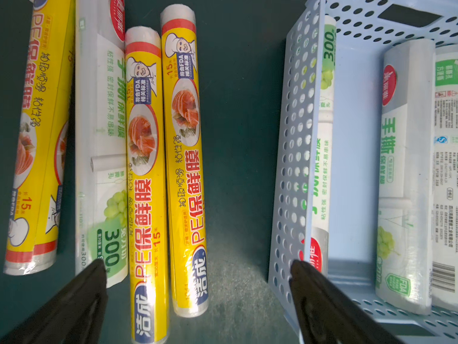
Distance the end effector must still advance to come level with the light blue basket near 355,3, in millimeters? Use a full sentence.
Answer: Projected onto the approach axis, the distance from the fingertips to the light blue basket near 355,3 comes to 206 millimeters.
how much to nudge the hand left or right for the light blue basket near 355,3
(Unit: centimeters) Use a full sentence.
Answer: The sideways correction needed to align the end effector with the light blue basket near 355,3 is 16.8 centimeters to the right.
